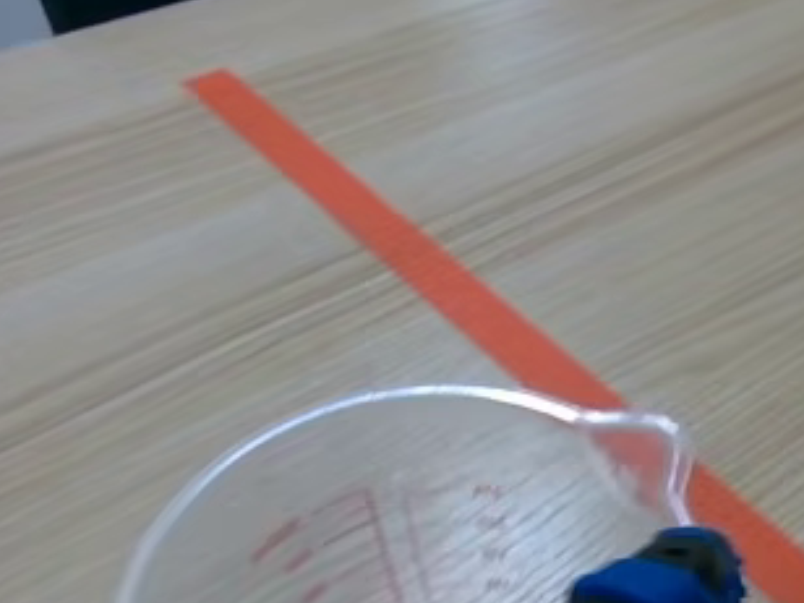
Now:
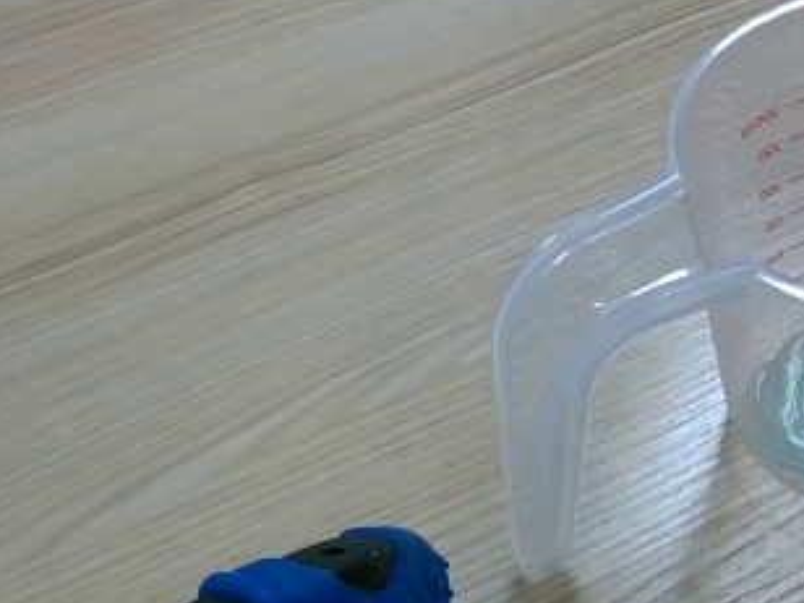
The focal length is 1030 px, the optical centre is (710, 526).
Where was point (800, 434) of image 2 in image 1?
out of view
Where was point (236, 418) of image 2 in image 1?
out of view
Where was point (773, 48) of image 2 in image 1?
[276, 465]
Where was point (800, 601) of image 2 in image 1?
out of view
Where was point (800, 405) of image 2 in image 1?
out of view
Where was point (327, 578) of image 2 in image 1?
on the gripper
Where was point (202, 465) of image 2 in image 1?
out of view
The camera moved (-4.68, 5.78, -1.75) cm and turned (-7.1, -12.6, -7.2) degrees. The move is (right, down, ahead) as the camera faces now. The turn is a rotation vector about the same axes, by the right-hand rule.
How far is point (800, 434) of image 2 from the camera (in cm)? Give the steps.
Same point in image 1: out of view, so can't triangulate
Depth by eye ≈ 21.8 cm
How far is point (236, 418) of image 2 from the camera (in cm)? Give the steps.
Same point in image 1: out of view, so can't triangulate
Depth by eye ≈ 26.8 cm
